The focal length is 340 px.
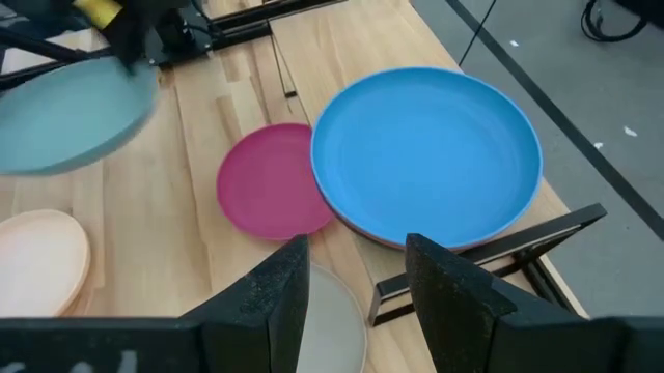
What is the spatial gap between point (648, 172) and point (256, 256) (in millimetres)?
1887

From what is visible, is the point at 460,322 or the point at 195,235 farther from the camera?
the point at 195,235

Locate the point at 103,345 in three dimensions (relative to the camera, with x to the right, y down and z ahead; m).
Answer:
(-0.023, 0.016, 0.034)

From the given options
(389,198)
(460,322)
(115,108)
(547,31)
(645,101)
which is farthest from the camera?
(547,31)

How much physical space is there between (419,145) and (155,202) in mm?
409

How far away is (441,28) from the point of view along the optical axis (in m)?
2.088

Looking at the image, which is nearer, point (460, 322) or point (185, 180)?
point (460, 322)

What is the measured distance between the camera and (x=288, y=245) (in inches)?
3.81

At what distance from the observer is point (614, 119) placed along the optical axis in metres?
1.672

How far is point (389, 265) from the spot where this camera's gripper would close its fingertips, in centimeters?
20.5

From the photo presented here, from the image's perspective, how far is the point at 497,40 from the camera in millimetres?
2002

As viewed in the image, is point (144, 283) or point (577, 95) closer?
point (144, 283)

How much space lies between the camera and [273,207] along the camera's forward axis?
49.8cm

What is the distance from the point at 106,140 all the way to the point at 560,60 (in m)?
2.304

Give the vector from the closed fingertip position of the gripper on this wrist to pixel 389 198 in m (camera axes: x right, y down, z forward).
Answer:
(0.045, -0.008, 0.197)

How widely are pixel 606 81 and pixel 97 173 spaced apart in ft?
7.657

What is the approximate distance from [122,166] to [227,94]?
217 mm

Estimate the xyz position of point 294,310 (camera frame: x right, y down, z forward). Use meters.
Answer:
(-0.008, 0.030, 0.080)

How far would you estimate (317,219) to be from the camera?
48.1cm

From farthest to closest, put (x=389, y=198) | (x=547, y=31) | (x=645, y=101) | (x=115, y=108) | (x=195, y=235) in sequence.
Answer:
(x=547, y=31) > (x=645, y=101) > (x=195, y=235) > (x=115, y=108) > (x=389, y=198)

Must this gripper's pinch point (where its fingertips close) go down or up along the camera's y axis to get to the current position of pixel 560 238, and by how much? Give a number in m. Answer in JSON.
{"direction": "down", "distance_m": 0.032}

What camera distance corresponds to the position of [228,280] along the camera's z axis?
0.454m

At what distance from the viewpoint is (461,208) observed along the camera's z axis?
29.6cm

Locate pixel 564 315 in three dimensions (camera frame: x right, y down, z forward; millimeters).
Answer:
(42, 23, 59)

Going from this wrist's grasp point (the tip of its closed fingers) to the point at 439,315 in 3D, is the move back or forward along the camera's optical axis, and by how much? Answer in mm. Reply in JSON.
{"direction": "back", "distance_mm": 27}

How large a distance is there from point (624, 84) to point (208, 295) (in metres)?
2.308

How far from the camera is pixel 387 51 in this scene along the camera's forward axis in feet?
1.451
